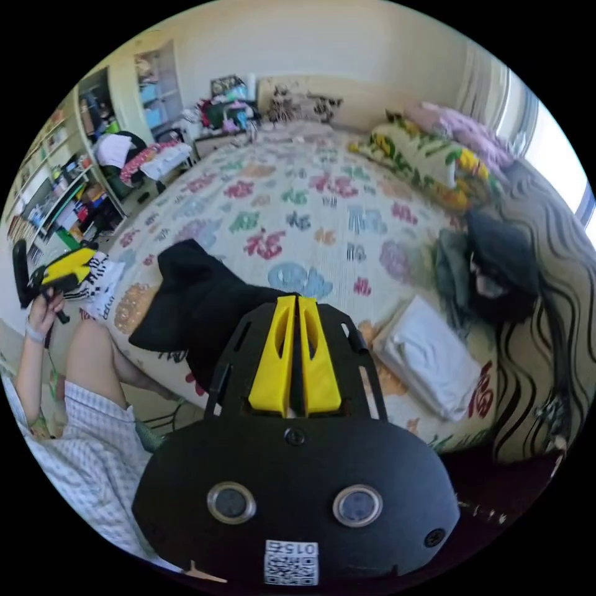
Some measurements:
Q1. In terms of depth, which comes first from the camera: the point at <237, 407> or the point at <216, 164>?
[1] the point at <216, 164>
[2] the point at <237, 407>
A1. [2]

Q2. Straight-line distance, the point at <237, 407> to the point at <343, 215>?
[1] 62 cm
[2] 136 cm
A2. [1]

Q3. What is the distance between the camera and the point at <379, 159>?
[1] 54 cm
[2] 121 cm
[3] 80 cm
A3. [3]

Q4. Can you estimate how far the point at <275, 260> is from the point at <411, 295>?
[1] 24 cm
[2] 38 cm
A4. [2]

Q5. For this image, is the camera closer to the point at <320, 454> or not, when compared with the point at <275, 260>?
[1] No
[2] Yes
A5. [2]

Q6. distance camera the point at <411, 295>
[1] 16 cm
[2] 10 cm
[3] 26 cm
[4] 42 cm
A6. [4]

Q7. Where along the depth axis is the point at <343, 215>, counting from the camera?
[1] 55 cm
[2] 79 cm
A7. [1]

